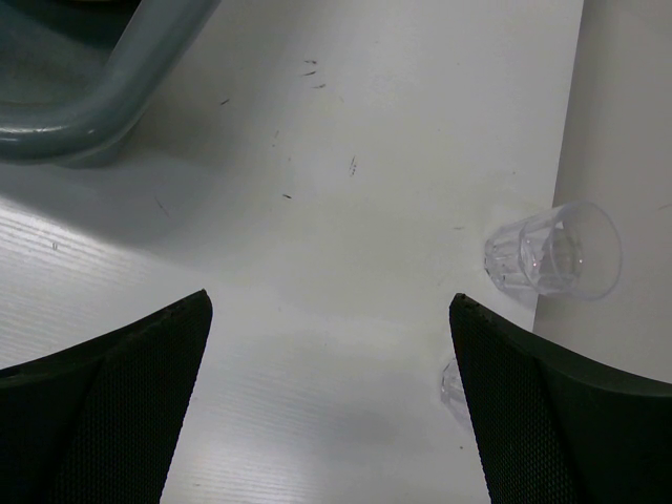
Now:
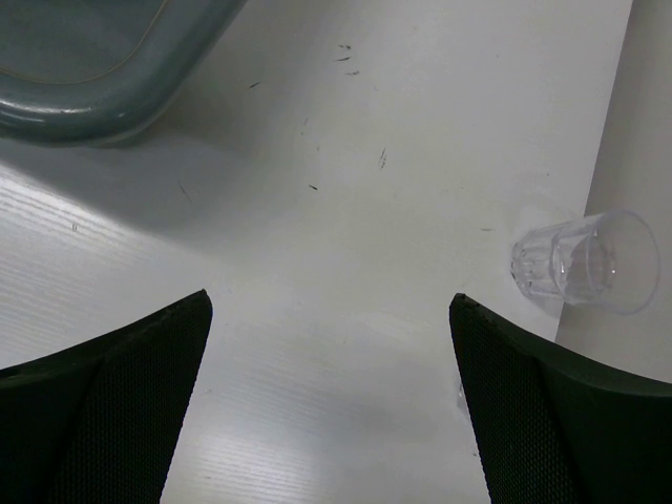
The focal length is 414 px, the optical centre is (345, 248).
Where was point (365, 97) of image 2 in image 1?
[333, 107]
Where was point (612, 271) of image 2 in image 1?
[580, 260]
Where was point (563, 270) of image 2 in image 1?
[535, 263]
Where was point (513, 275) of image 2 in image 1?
[487, 271]
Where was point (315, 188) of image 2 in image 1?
[289, 197]
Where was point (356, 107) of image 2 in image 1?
[325, 118]
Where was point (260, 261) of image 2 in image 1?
[240, 270]
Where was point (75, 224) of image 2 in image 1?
[55, 243]
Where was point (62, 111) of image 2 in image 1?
[34, 131]
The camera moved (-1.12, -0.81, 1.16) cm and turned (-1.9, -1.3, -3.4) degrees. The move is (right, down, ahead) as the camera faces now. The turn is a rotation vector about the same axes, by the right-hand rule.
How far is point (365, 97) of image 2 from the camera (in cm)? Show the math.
Same point in image 1: (333, 107)
Lens distortion: small
With the camera's turn undone = (333, 107) rotated by (1.9, 1.3, 3.4) degrees = (351, 91)
Disparity in x = 351 - 365 = -14 px
Pixels from centre = 351 - 345 = 6 px
Depth = (focal length * move right - pixels from centre * move ahead) / disparity = (414 * (-1.12) - 6 * 1.16) / (-14) = (-463.68 - 6.96) / (-14) = -470.64 / (-14) = 33.6 cm
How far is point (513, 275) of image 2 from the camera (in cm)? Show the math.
Same point in image 1: (487, 271)
Lens distortion: small
With the camera's turn undone = (487, 271) rotated by (1.9, 1.3, 3.4) degrees = (496, 266)
Disparity in x = 496 - 513 = -17 px
Pixels from centre = 496 - 345 = 151 px
Depth = (focal length * move right - pixels from centre * move ahead) / disparity = (414 * (-1.12) - 151 * 1.16) / (-17) = (-463.68 - 175.16) / (-17) = -638.84 / (-17) = 37.6 cm
